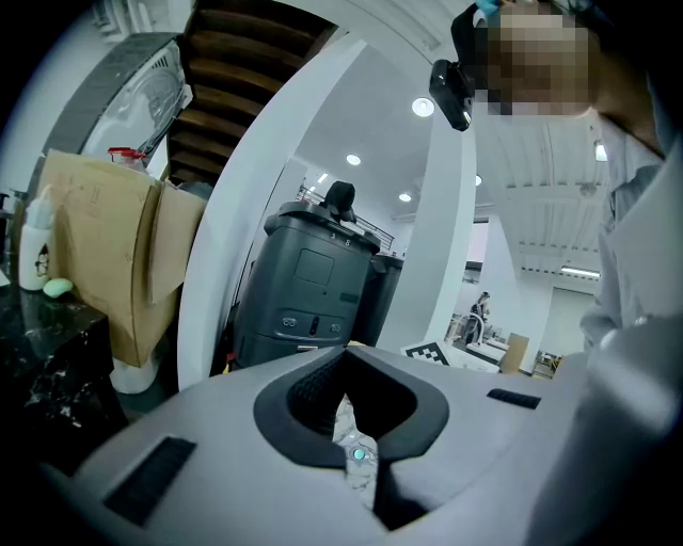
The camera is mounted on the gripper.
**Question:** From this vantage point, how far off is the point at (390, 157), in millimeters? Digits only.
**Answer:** 4881

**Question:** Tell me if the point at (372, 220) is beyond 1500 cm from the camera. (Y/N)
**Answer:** N.

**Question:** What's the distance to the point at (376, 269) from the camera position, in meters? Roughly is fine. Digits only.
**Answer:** 1.14

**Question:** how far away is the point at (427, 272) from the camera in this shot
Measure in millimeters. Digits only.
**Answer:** 686

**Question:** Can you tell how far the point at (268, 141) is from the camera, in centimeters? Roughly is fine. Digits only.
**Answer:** 43

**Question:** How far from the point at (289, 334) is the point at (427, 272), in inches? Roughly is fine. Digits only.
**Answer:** 26

